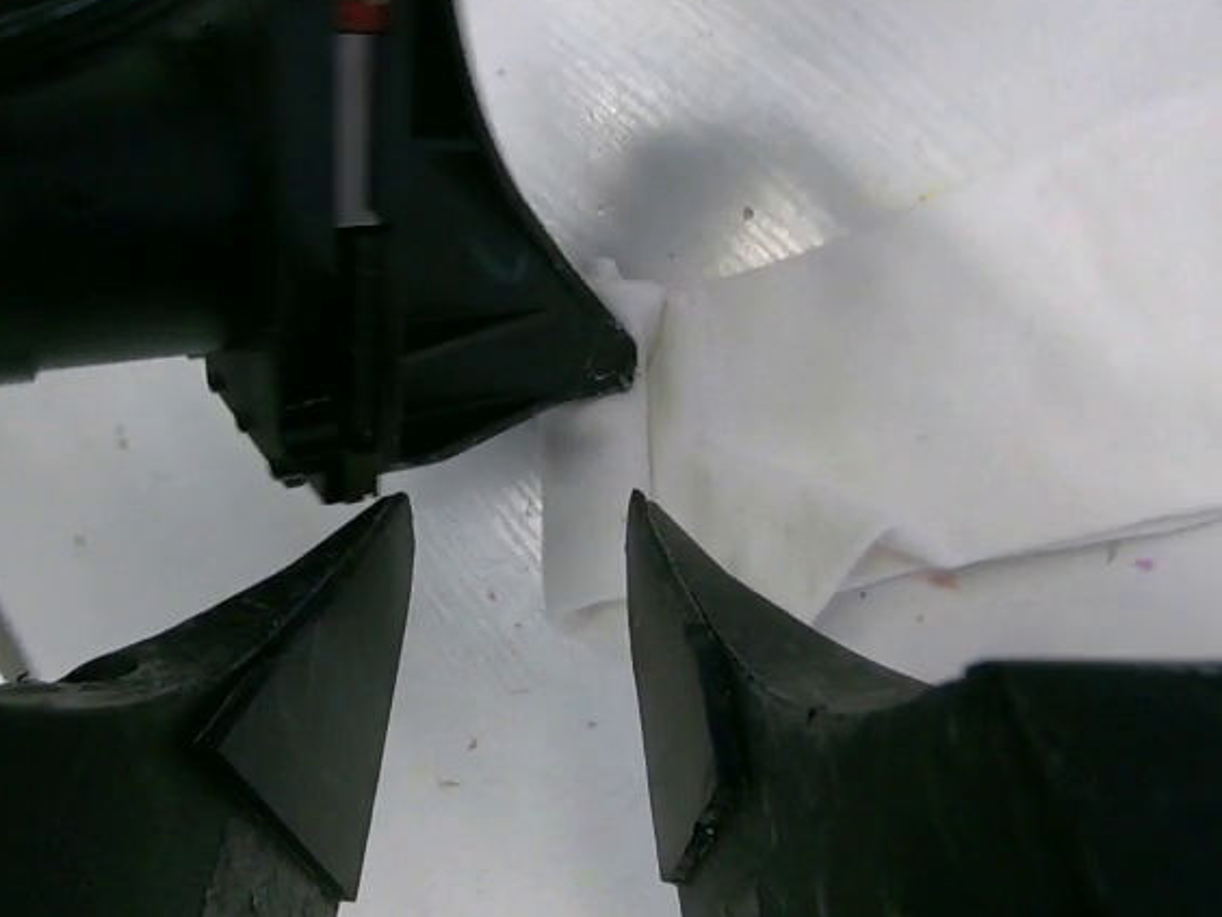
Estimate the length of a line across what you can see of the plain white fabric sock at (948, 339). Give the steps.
Real size ≈ 8.5 cm
Endpoints: (916, 208), (1002, 555)
Size in the image = sqrt((1002 - 916)^2 + (555 - 208)^2) = 357 px
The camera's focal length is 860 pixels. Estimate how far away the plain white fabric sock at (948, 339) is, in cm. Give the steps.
Distance from the camera = focal length * real size / size in the image = 860 * 8.5 / 357 = 20.5 cm
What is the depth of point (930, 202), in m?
0.206
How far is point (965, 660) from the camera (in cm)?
19.6
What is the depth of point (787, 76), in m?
0.222
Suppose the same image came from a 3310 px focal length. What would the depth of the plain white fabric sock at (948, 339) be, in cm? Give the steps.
Distance from the camera = focal length * real size / size in the image = 3310 * 8.5 / 357 = 78.8 cm
